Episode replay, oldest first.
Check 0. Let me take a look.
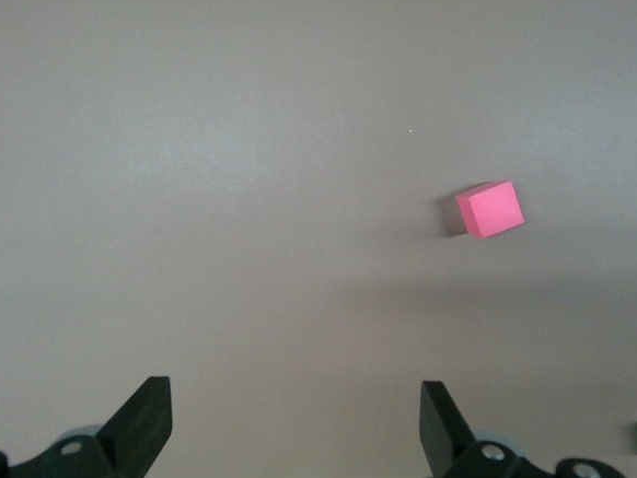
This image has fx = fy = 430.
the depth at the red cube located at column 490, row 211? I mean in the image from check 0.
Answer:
55.7 centimeters.
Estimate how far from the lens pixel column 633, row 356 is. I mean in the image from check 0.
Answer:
63.3 centimeters.
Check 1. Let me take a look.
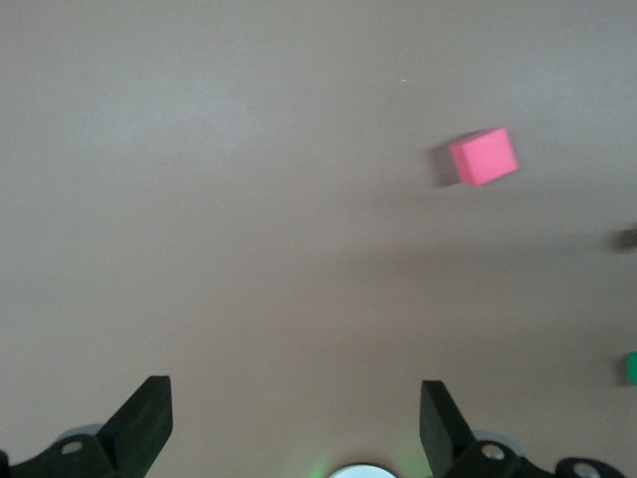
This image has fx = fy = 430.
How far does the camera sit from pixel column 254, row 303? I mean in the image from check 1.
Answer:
67.1 centimeters.
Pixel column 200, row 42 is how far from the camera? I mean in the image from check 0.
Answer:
60.1 centimeters.
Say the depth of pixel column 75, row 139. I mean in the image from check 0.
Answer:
62.5 centimeters.
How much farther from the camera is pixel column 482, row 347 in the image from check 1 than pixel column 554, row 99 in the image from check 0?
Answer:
9.3 centimeters.
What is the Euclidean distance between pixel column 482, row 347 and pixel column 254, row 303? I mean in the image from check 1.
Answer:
37.6 centimeters.
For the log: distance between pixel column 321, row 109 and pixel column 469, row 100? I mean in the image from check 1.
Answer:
21.2 centimeters.
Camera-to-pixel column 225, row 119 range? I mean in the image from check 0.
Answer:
61.3 centimeters.
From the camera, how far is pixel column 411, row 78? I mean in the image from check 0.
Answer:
59.6 centimeters.
